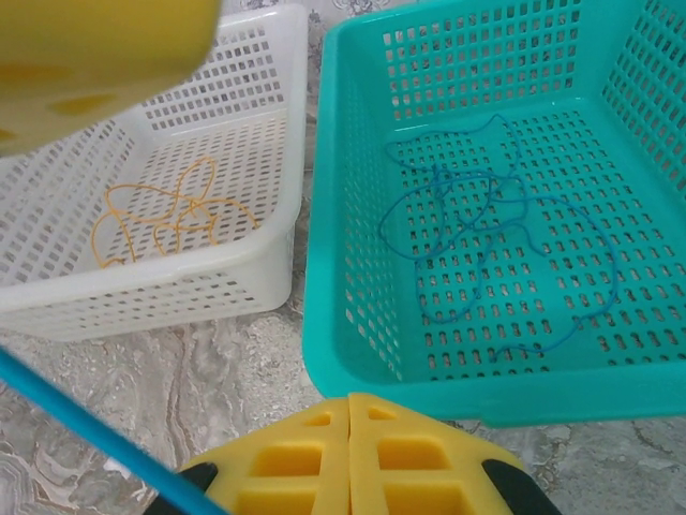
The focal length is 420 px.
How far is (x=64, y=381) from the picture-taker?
0.31 metres

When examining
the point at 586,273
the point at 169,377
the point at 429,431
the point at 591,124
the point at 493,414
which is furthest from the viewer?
the point at 591,124

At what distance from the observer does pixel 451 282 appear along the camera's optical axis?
288mm

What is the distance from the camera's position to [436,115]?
402mm

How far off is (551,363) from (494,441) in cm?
5.7

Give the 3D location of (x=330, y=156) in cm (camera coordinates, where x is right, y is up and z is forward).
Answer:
(-0.8, 5.8, 23.7)

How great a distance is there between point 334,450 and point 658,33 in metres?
0.38

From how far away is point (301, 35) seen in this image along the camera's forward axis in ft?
1.20

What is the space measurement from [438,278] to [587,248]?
0.10m

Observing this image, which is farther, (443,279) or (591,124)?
(591,124)

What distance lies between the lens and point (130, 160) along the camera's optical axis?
1.516 ft

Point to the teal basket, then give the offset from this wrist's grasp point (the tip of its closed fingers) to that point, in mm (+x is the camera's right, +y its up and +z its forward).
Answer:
(327,215), offset (-9, 57, 114)

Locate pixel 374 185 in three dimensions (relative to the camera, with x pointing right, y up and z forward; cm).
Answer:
(2.3, 5.5, 31.6)

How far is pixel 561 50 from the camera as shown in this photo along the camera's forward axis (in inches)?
14.49

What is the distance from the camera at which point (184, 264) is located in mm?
207

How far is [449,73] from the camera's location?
38.1cm

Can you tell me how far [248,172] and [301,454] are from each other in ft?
1.24
